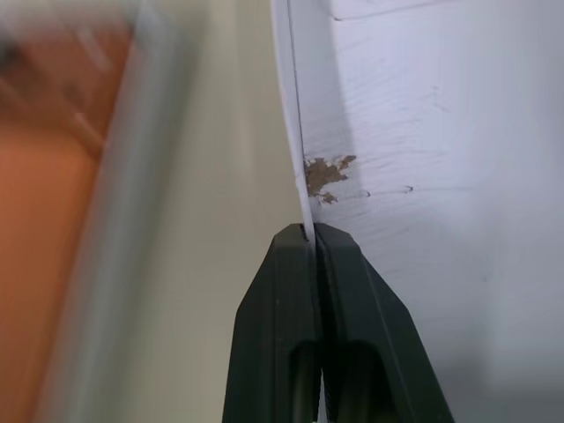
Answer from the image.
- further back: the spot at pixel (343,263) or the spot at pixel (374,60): The spot at pixel (374,60)
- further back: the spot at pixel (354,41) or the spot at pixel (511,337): The spot at pixel (354,41)
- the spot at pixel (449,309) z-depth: 0.097 m
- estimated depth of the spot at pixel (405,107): 0.116 m
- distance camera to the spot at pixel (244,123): 0.134 m
